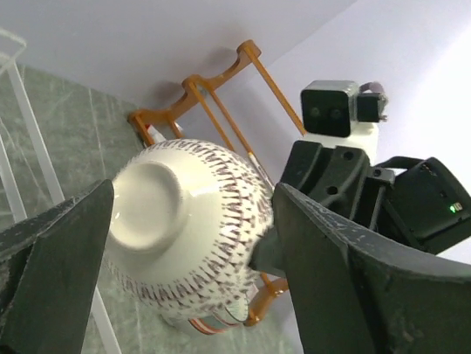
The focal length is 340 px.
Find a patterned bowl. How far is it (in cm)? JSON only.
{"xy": [192, 213], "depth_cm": 17.4}
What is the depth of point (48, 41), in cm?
55.7
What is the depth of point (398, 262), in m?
0.07
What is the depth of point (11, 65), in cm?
37.7
